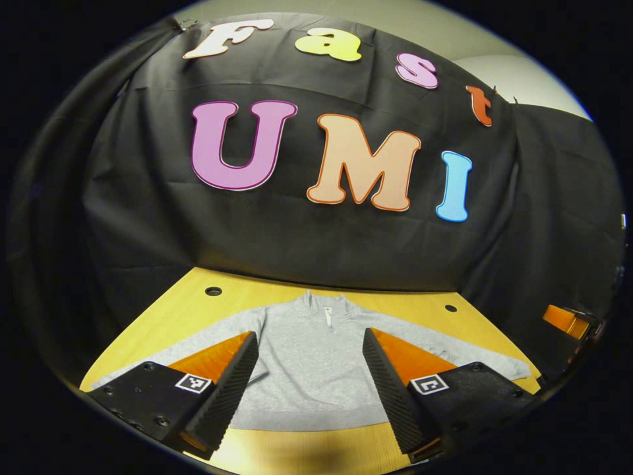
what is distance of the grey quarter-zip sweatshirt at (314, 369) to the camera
34.7 centimeters
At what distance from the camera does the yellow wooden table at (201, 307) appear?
47.8 centimeters
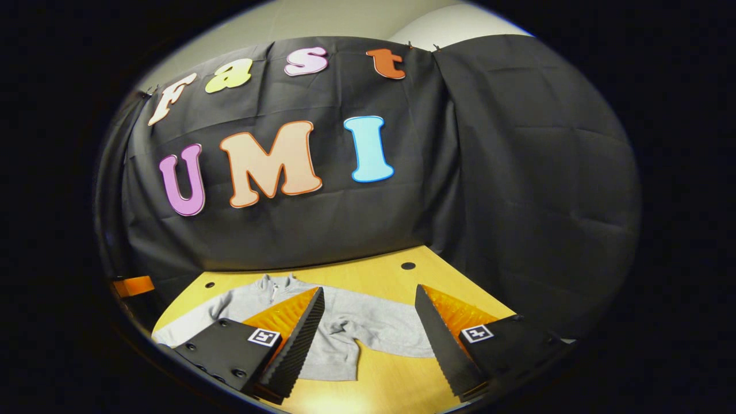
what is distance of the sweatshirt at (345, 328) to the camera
31.9 centimeters
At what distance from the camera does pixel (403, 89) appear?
73.6 centimeters
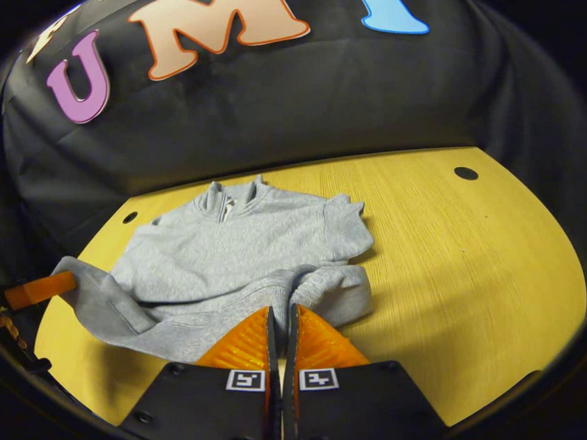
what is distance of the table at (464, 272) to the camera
20.9 centimeters
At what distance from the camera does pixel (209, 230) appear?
33.7 centimeters
